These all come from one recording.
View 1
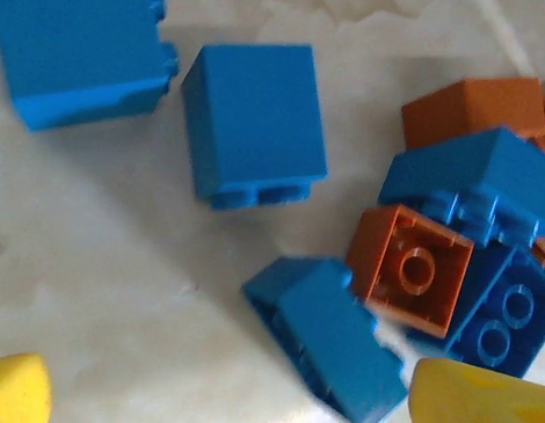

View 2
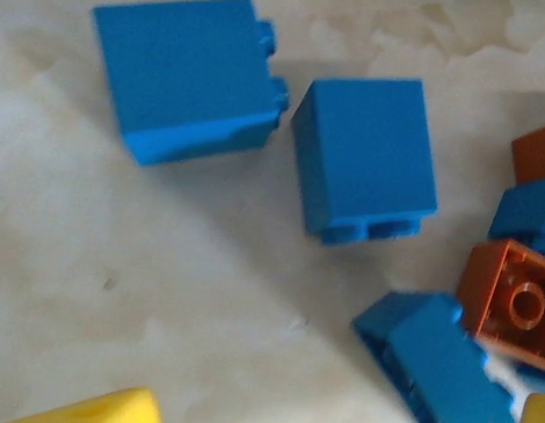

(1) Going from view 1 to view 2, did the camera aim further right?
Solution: no
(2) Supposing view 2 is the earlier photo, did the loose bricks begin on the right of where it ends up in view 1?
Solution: yes
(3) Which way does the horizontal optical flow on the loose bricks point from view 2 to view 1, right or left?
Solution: left
